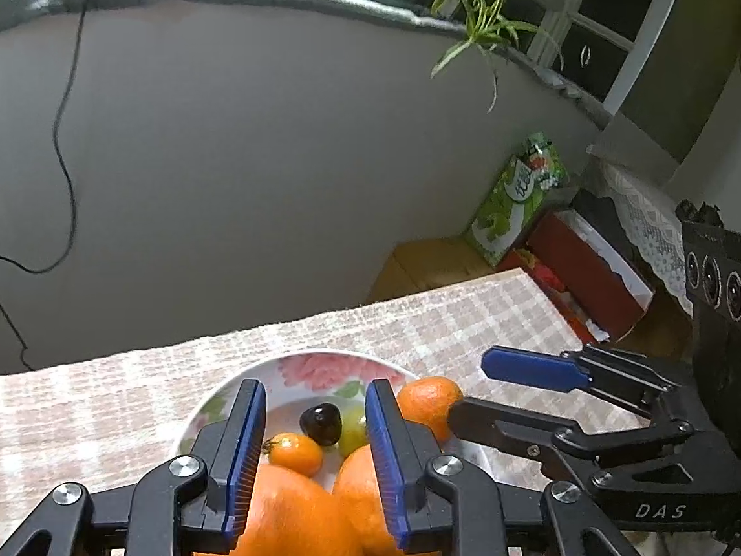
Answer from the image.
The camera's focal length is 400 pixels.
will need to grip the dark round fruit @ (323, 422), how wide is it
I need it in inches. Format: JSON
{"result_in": 0.9}
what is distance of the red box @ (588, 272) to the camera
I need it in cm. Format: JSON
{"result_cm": 70.1}
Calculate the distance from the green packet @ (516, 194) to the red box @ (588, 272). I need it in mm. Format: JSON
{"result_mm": 232}
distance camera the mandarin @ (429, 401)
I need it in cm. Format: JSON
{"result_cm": 19.6}
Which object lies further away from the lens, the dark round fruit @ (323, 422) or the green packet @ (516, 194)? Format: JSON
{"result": "green packet"}
